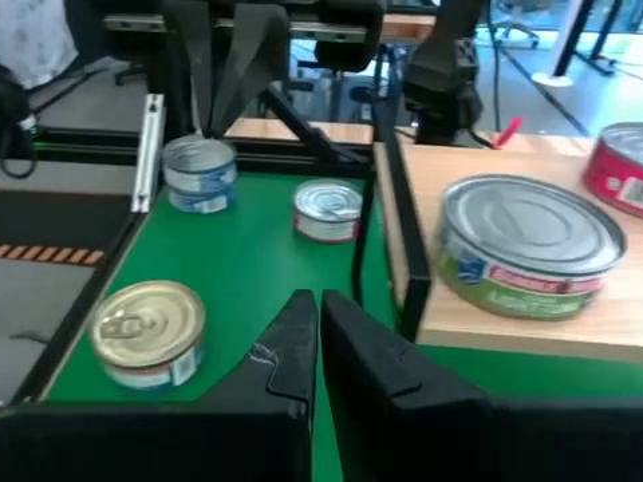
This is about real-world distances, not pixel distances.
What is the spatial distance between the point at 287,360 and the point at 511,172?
310 millimetres

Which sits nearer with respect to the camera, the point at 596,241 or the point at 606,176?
the point at 596,241

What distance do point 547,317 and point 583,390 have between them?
0.664 feet

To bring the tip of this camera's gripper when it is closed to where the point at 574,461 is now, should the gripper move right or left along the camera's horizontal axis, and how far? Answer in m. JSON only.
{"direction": "right", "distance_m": 0.021}

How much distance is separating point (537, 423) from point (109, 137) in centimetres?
69.8

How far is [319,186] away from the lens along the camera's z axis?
522 mm

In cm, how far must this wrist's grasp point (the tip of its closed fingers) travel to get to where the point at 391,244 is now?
15.0

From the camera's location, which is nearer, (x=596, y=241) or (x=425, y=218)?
(x=596, y=241)

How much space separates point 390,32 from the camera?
1437mm

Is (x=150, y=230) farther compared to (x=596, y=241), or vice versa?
(x=150, y=230)

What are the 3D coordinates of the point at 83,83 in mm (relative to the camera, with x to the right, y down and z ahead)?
(-1750, -1159, 3043)

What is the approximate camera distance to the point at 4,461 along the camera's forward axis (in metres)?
0.034

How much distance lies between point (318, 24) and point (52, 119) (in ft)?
9.361

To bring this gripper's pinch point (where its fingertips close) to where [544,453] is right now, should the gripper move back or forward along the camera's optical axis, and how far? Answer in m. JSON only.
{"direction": "back", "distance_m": 0.071}

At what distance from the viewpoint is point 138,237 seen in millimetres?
472

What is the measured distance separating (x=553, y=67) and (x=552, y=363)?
3862 millimetres

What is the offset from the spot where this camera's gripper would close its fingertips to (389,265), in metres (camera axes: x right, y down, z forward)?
(0.036, -0.004, 0.139)

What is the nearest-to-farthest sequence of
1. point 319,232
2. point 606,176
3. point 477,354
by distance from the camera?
point 606,176
point 477,354
point 319,232

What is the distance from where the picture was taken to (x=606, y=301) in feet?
0.757

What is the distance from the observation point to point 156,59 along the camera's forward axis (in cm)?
29.9

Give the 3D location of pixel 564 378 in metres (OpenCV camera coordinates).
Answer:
(0.197, 0.112, 0.371)

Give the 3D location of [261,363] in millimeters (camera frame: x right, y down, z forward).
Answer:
(-9, 19, 67)

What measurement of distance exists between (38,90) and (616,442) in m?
3.549

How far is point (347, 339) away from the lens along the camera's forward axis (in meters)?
0.079

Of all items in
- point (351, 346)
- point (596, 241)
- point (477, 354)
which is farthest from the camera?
point (477, 354)

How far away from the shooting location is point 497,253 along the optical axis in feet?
0.657

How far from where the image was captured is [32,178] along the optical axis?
6.582 ft
